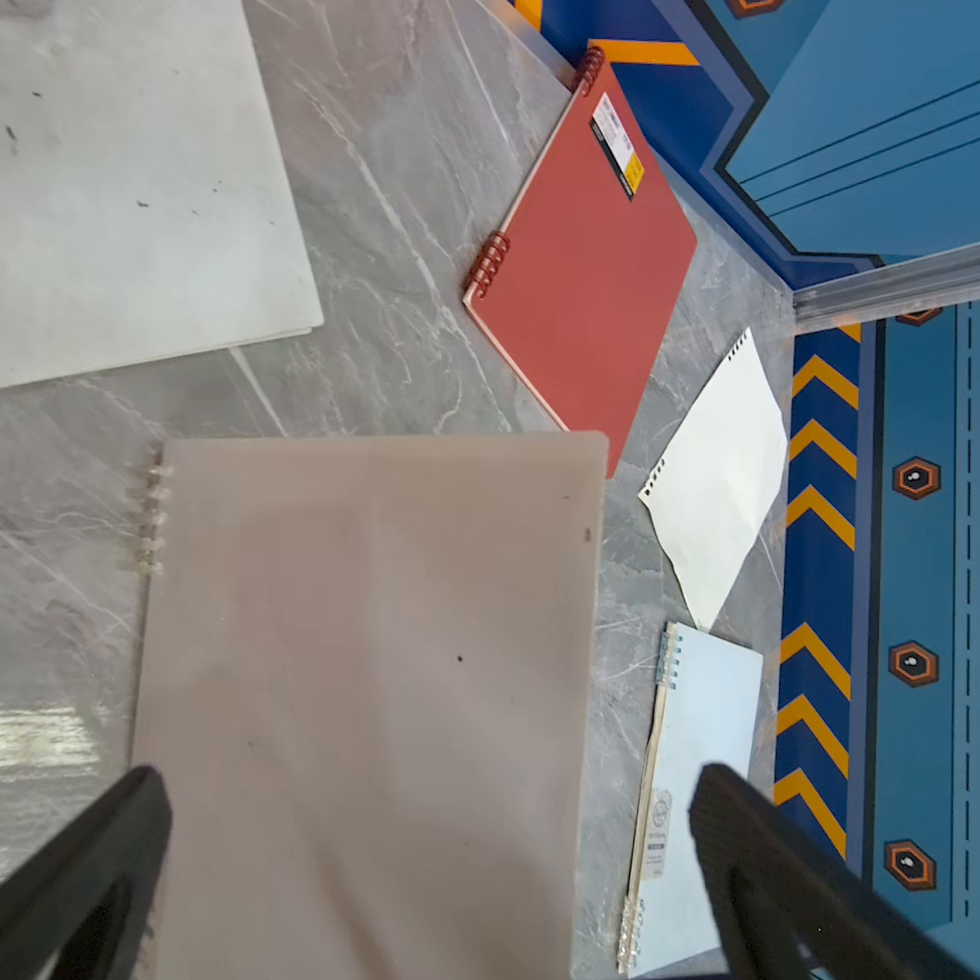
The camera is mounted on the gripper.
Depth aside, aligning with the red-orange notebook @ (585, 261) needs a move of 114 mm to the right and 41 mm up.
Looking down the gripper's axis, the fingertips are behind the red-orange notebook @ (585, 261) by 379 mm.
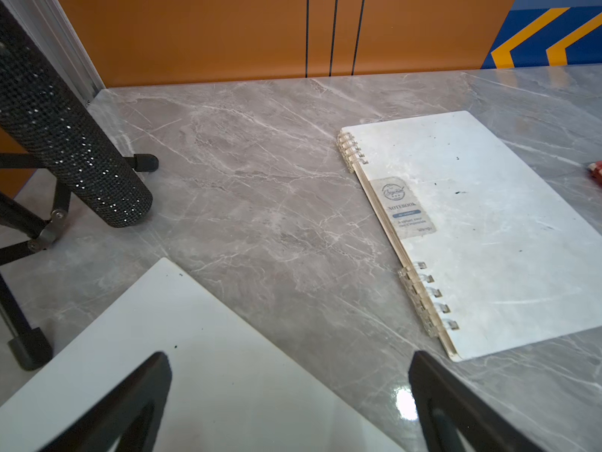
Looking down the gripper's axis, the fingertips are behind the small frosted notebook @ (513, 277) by 81 mm.
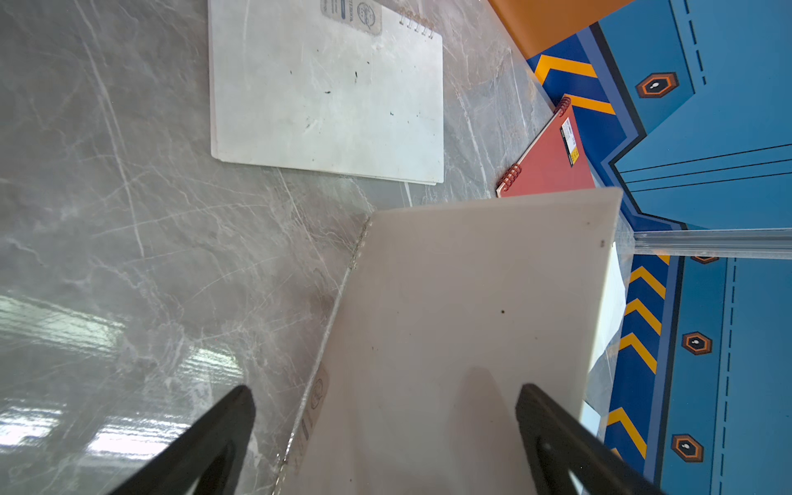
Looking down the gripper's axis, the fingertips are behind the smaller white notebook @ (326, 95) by 194 mm.
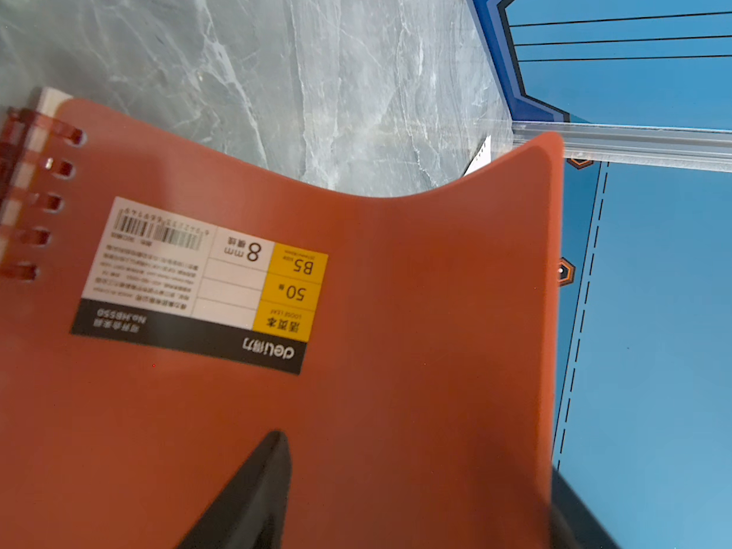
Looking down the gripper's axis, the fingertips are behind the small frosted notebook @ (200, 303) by 40 mm.
